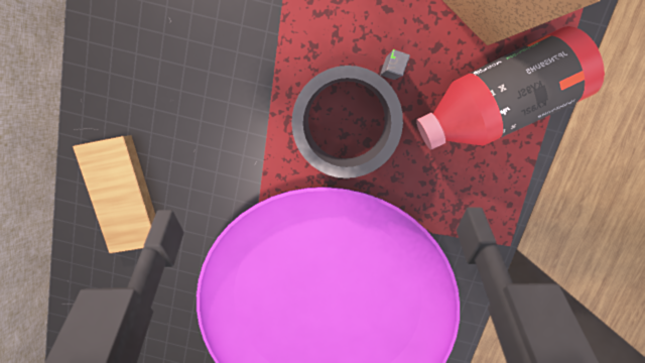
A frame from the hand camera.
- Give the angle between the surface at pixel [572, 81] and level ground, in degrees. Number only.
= 13
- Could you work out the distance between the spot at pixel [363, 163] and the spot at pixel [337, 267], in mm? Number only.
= 131
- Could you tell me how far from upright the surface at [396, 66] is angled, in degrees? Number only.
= 89
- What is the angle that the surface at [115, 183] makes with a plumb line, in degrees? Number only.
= 90
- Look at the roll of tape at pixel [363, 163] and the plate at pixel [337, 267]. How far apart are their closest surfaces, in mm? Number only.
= 15
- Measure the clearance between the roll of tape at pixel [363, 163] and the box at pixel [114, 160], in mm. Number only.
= 175
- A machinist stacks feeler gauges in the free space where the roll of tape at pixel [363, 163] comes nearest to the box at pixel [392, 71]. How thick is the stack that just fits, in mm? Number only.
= 6
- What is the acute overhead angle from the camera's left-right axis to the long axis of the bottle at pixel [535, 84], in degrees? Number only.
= 27
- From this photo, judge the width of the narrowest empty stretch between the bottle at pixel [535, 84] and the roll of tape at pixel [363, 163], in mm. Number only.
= 16
